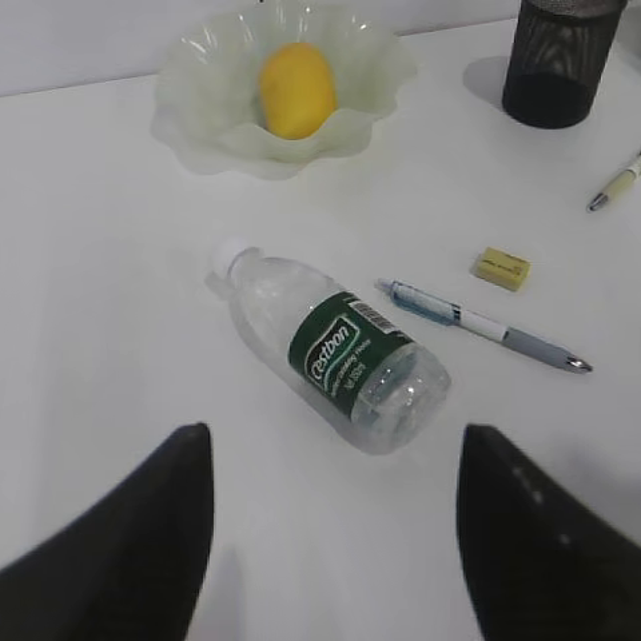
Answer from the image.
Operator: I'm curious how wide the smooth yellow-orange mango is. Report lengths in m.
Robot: 0.062 metres
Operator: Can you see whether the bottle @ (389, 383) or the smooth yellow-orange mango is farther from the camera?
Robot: The smooth yellow-orange mango
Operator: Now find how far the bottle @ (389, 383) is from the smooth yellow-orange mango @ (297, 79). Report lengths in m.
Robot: 0.297 metres
